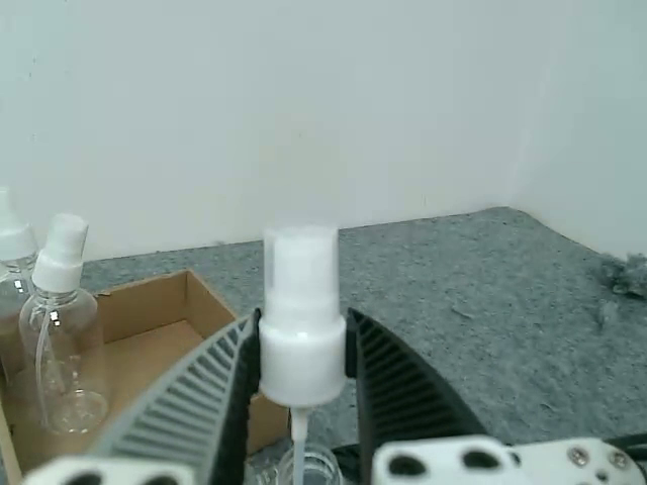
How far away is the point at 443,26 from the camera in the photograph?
0.584 meters

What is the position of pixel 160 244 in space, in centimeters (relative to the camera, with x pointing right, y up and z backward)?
(-20.2, 0.1, -57.3)

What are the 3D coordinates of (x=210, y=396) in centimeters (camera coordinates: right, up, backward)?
(-2.2, -3.1, -9.2)

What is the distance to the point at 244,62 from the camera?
1.641 feet

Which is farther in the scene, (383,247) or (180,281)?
(383,247)

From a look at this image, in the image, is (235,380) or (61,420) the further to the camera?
(61,420)

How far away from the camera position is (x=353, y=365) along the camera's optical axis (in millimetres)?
123

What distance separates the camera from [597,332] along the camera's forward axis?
0.520 metres

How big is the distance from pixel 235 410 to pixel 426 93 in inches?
23.78

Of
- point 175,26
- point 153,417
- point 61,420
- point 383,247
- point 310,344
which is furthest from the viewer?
point 383,247

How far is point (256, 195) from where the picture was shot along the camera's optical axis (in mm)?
598

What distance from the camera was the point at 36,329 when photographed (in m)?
0.315

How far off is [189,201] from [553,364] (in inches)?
17.56

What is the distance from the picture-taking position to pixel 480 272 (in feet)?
1.973

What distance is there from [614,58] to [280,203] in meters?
0.505

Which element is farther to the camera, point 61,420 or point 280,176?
point 280,176

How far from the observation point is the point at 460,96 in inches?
25.67

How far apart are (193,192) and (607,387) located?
496 millimetres

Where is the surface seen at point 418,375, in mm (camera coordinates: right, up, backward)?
(21, -28, -97)

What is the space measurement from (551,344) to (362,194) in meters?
0.313

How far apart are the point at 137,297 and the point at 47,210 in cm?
16.8

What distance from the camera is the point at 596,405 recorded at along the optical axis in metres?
0.428

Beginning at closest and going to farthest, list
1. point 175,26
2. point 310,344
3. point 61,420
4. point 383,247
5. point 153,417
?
1. point 153,417
2. point 310,344
3. point 61,420
4. point 175,26
5. point 383,247
